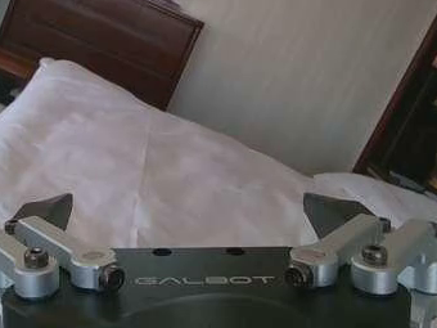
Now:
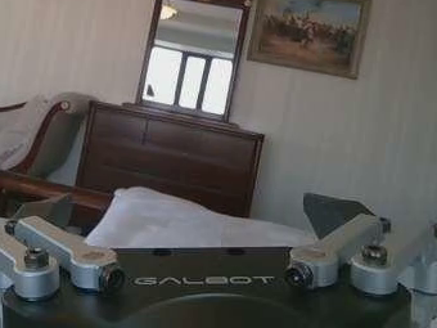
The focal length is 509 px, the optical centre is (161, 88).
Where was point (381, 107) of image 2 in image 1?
[322, 18]
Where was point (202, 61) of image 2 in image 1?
out of view
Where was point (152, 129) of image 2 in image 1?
out of view
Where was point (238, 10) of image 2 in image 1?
out of view
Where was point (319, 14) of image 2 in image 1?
out of view
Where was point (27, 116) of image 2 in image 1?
out of view
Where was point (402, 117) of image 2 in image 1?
[339, 33]
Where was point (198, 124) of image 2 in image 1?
out of view
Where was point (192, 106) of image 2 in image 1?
out of view
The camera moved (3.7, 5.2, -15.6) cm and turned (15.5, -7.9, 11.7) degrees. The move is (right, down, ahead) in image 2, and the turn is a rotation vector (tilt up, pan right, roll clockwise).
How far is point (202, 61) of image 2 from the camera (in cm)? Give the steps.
Match in image 1: out of view, so can't triangulate
Depth ~ 376.9 cm
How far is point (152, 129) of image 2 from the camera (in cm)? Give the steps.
Match in image 1: out of view, so can't triangulate
Depth ~ 332.0 cm
